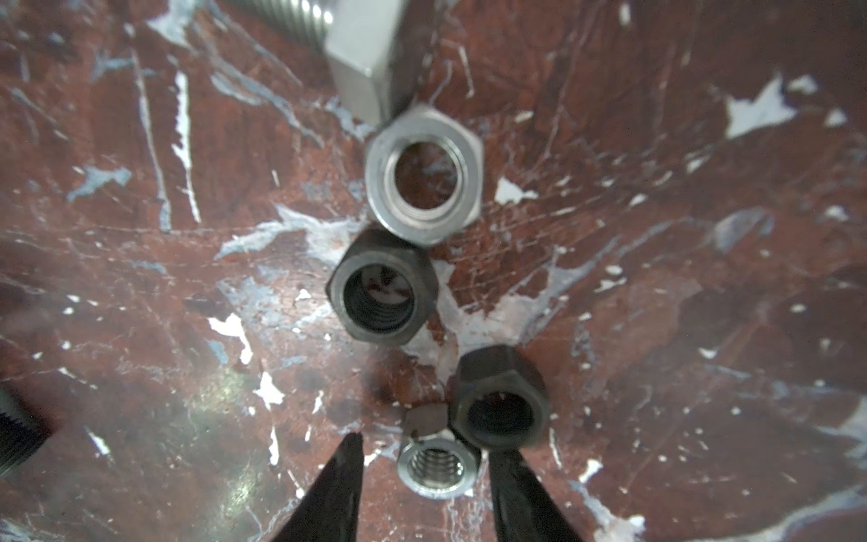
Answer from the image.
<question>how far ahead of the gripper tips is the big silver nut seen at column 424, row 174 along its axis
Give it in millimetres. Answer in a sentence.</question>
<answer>Depth-wise, along the approach, the big silver nut seen at column 424, row 174 lies in front of the fingers by 13 millimetres.</answer>
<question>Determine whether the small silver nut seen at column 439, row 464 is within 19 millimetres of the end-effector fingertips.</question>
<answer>Yes.</answer>
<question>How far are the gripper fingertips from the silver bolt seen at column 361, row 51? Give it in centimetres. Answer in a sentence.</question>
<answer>Right now, the silver bolt seen at column 361, row 51 is 9.5 centimetres from the gripper tips.</answer>
